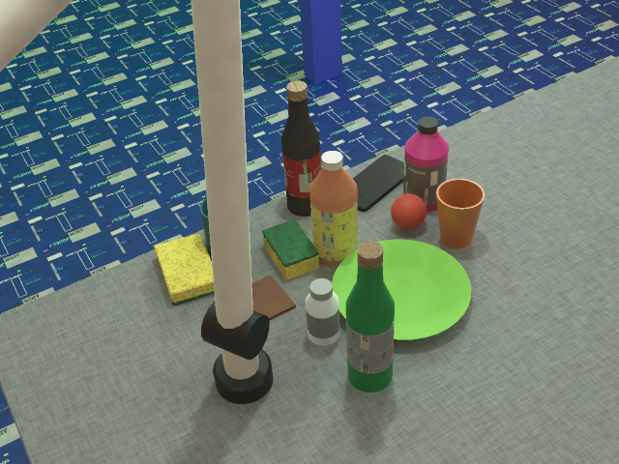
Query: How far into the scene is the bottle @ (334, 211), counting from the camera in cm? Round it.
Result: 115 centimeters
Query: How far is the sponge @ (186, 269) from me, looking through this camera in cm? Round it.
Result: 120 centimeters
Query: The spot at (280, 184): more than 170 centimeters from the lens or not? Return a boolean.
Result: true
Query: I want to know how far the plate @ (414, 287) is from the spot at (280, 184). I need it in cm. Round it.
Result: 167 centimeters
Query: Of the spot at (335, 159) and the spot at (13, 304), is the latter farther from the camera? Return a boolean.
Result: true
Query: Quick check: how far is the bottle @ (334, 211) from the spot at (344, 241) in cm? Round it.
Result: 6 centimeters
Query: I'm trying to figure out if the plate @ (414, 287) or the spot at (237, 25) is closer to the camera. Which?
Result: the spot at (237, 25)
